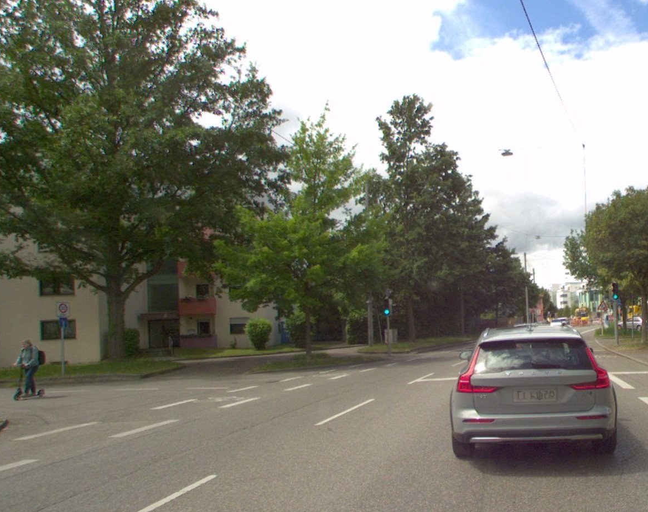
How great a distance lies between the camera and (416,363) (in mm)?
23391

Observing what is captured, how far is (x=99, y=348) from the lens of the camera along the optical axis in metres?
38.9

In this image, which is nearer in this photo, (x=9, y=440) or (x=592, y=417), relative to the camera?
(x=592, y=417)

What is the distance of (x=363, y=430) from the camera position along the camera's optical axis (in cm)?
809

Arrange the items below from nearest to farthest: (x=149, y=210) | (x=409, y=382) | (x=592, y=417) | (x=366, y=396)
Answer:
(x=592, y=417)
(x=366, y=396)
(x=409, y=382)
(x=149, y=210)

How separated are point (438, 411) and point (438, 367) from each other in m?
11.0

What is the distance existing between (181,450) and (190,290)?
1493 inches

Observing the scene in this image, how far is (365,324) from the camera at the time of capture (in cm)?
4475

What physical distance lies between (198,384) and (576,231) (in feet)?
96.8

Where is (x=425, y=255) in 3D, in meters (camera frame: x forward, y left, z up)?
(34.29, -6.54, 0.10)

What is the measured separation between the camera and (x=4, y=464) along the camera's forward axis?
8.57m

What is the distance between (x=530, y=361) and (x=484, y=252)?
141 ft

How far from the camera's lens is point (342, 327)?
55.1 meters

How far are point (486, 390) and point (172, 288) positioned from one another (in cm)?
4193

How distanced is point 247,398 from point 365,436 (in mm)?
7267

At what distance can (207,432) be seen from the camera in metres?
9.65

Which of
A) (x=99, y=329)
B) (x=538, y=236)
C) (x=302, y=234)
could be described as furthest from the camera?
(x=538, y=236)

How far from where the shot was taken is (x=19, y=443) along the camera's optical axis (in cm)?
1046

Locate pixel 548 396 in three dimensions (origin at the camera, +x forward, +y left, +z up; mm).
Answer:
(4903, -2201, -1368)

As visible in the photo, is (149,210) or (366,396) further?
(149,210)

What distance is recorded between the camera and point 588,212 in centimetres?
2344

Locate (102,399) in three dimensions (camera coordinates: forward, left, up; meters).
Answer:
(16.73, 5.66, -3.94)

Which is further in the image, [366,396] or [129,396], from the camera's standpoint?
[129,396]
